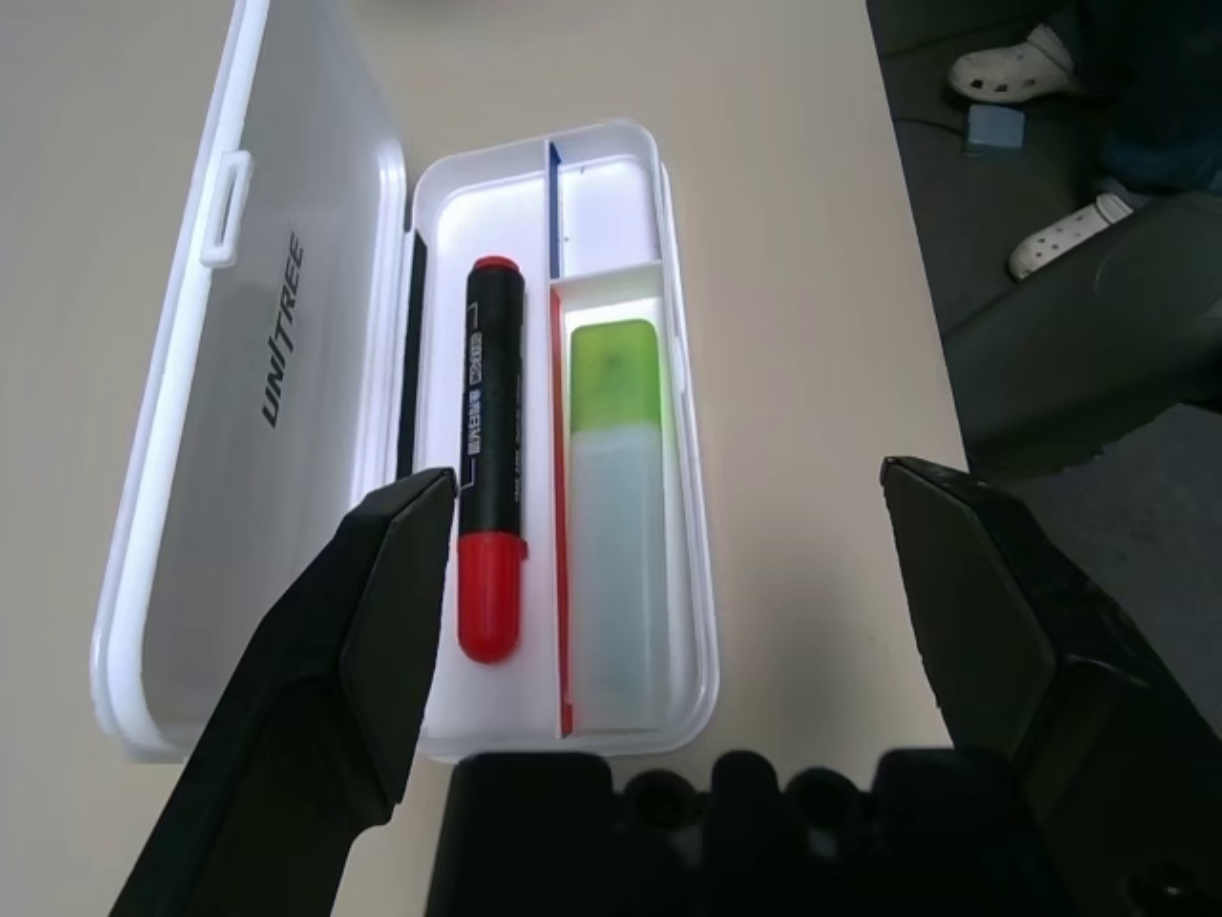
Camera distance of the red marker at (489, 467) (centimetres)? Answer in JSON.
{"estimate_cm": 21.4}
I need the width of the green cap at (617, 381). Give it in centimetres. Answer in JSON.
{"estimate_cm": 2.6}
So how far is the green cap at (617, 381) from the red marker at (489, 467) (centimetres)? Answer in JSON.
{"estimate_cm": 4.6}
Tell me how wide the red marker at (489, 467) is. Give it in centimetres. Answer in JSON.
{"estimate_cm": 1.7}
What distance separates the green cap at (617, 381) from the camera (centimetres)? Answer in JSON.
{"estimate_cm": 22.4}
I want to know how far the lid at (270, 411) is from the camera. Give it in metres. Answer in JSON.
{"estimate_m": 0.165}
